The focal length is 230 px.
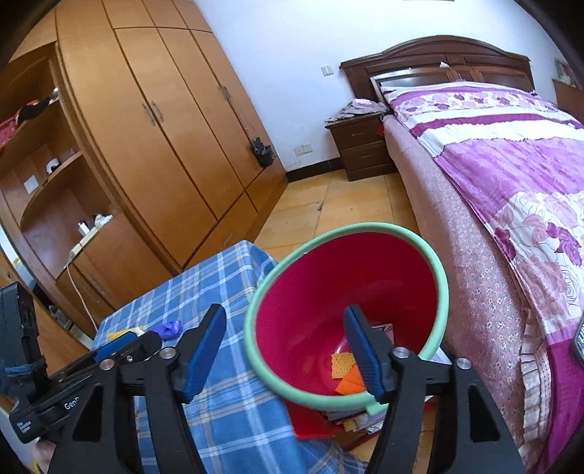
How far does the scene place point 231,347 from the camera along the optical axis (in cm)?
28.8

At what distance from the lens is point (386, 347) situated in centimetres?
7.9

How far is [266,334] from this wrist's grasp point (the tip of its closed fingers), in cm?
17.9

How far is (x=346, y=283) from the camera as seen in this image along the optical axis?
37.8cm

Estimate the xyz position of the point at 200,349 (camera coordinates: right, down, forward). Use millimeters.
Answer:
(-36, 42, 83)

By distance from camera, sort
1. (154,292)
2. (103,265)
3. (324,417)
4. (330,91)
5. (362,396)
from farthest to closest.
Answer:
(330,91)
(103,265)
(154,292)
(324,417)
(362,396)

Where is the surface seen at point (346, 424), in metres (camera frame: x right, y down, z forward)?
(0.117, 0.341, 0.332)

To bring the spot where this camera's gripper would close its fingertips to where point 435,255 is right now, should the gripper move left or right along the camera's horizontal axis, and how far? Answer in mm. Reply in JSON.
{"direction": "right", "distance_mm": 163}

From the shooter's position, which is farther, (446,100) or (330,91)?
(330,91)

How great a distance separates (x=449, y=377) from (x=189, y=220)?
1218 mm

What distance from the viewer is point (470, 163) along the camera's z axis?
1.395ft

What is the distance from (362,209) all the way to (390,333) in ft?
3.778

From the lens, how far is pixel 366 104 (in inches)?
56.04

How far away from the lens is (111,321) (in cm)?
50.4

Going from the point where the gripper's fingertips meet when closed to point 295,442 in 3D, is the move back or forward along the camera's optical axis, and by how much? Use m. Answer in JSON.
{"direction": "forward", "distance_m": 0.034}

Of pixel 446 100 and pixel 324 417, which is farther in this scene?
pixel 446 100

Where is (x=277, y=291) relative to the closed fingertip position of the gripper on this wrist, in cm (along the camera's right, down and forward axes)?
(-1.5, 2.6, 20.2)

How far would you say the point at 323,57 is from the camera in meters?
1.391

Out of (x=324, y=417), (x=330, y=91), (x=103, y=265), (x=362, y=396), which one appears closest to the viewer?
(x=362, y=396)

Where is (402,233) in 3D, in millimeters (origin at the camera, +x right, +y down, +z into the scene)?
(145, -21, 257)

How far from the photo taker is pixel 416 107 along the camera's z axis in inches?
43.17

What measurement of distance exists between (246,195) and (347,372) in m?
1.451

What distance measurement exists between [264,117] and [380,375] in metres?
2.294

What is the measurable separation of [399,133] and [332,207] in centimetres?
73.7

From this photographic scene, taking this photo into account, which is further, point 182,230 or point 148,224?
point 182,230

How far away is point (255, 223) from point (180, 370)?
1629mm

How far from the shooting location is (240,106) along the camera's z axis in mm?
1637
